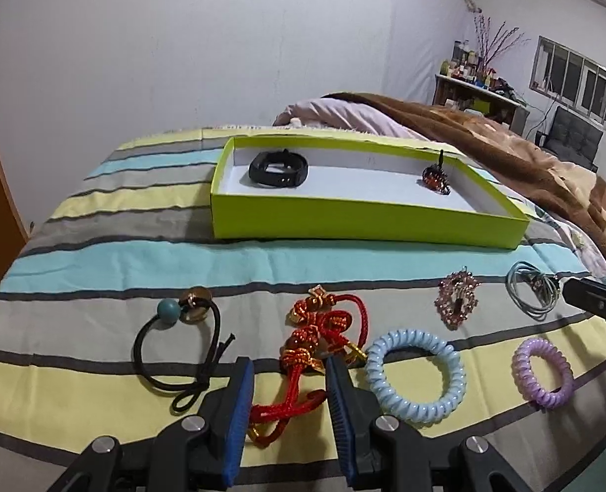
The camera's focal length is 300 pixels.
What's farther from the viewpoint: the spot at [515, 124] or the spot at [39, 187]? Answer in a sentence.
The spot at [515, 124] is the more distant one.
Give me the range from the camera to the spot at [347, 78]. I need it in cm. No need to be exact. Tell me briefly.
Approximately 154 centimeters.
From where this photo was taken, how far away is the spot at [116, 321]? I need it in cm. No need to be exact. Tell me briefly.
14 centimeters or so.
